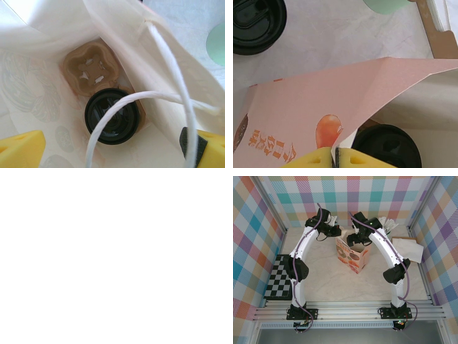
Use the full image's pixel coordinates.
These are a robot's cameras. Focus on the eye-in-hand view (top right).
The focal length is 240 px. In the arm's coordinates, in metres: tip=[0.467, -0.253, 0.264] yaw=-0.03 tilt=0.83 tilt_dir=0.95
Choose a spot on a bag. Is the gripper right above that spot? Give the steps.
Bag: at (325, 96)
Where the gripper would land: (290, 149)
Error right in the image ≈ 0.017 m
Error up in the image ≈ 0.029 m
Image right, in the arm's axes = (cos(yaw), sin(yaw)) = (cos(-0.03), sin(-0.03)) = (1.000, -0.030)
Image up, in the arm's axes = (-sin(yaw), cos(yaw)) = (0.030, 1.000)
Move = error right × image right + error up × image up = 0.017 × (1.000, -0.030) + 0.029 × (0.030, 1.000) = (0.018, 0.028) m
Goal = tip + move = (0.467, -0.253) + (0.018, 0.028) = (0.485, -0.225) m
Length of the move = √(0.018² + 0.028²) = 0.033 m
Lined up (within 0.02 m)? 0.033 ≥ 0.02, so no
